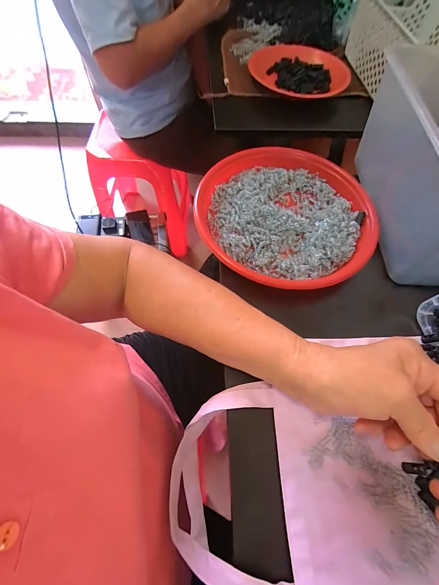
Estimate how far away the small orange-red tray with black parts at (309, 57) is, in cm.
54.1
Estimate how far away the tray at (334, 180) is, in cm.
36.8
